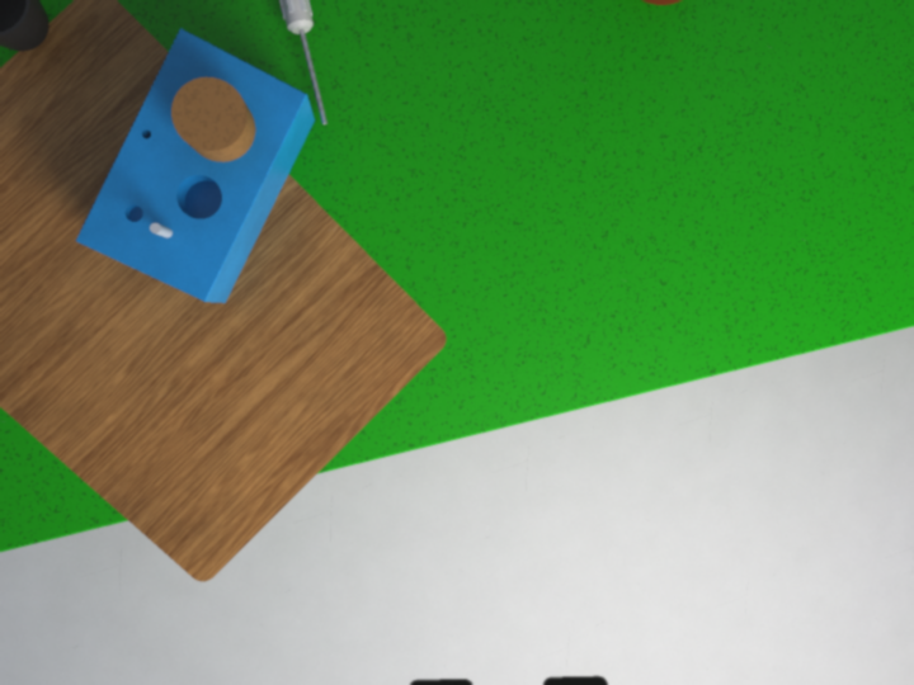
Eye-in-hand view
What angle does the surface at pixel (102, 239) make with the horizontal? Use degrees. 0°
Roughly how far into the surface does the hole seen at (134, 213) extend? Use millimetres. 8mm
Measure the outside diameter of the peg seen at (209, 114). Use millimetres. 45mm
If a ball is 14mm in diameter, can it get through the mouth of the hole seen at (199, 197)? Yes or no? Yes
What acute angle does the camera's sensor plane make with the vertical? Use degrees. 82°
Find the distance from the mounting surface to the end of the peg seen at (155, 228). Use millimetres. 25mm
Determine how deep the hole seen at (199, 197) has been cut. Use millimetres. 20mm
